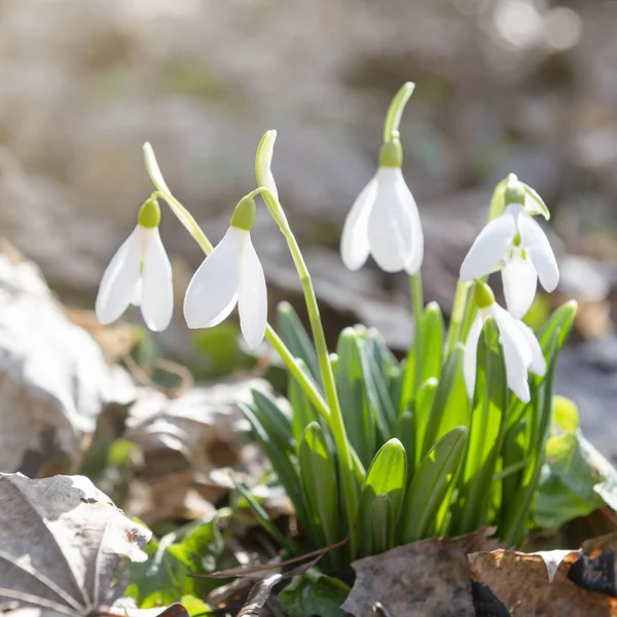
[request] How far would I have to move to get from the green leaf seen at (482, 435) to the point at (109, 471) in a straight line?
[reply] 4.8 inches
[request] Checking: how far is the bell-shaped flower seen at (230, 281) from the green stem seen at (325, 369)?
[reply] 1.2 inches
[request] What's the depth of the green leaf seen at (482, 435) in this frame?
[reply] 9.5 inches
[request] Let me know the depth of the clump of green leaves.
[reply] 9.8 inches
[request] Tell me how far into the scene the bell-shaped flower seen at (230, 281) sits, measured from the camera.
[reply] 8.2 inches
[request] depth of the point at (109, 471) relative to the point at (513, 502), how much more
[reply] 2.6 inches
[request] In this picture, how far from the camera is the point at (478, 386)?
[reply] 9.3 inches
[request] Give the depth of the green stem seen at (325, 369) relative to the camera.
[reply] 9.0 inches
